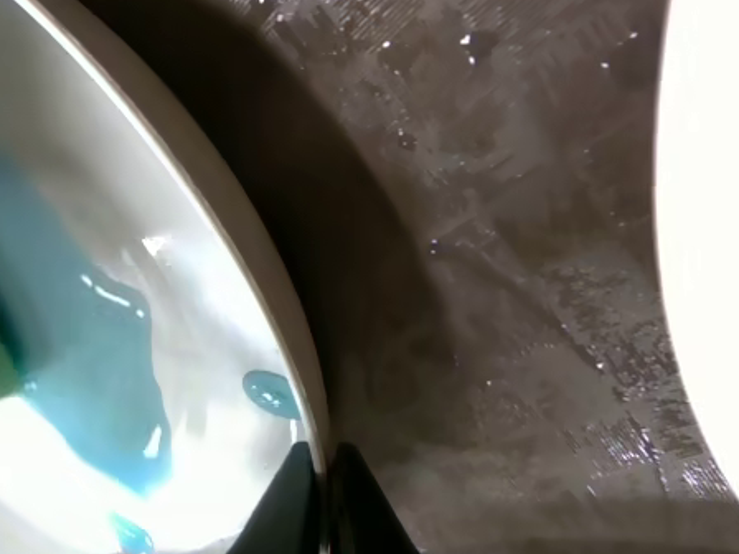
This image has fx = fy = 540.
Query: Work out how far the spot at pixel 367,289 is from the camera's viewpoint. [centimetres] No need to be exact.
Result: The camera is 9 cm from the spot at pixel 367,289.
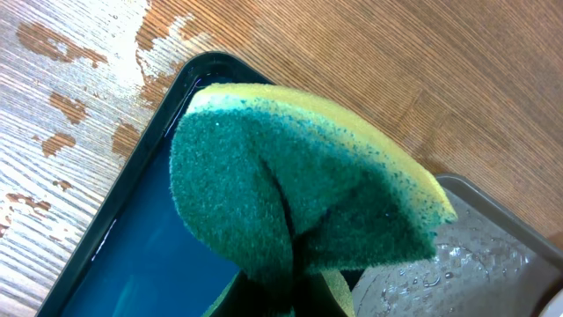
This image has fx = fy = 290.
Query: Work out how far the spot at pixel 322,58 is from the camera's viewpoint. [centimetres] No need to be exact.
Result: The camera is 23 cm from the spot at pixel 322,58.
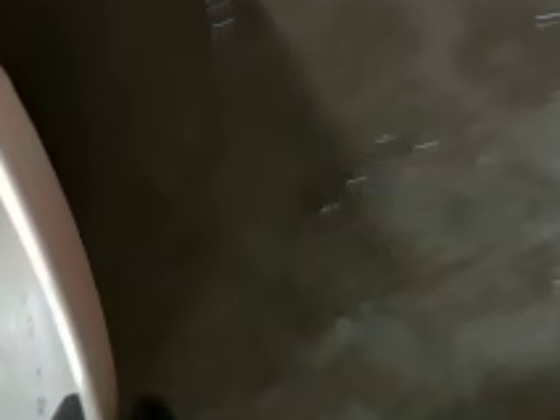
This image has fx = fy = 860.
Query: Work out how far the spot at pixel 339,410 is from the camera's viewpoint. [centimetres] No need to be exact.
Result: The camera is 12 cm from the spot at pixel 339,410.
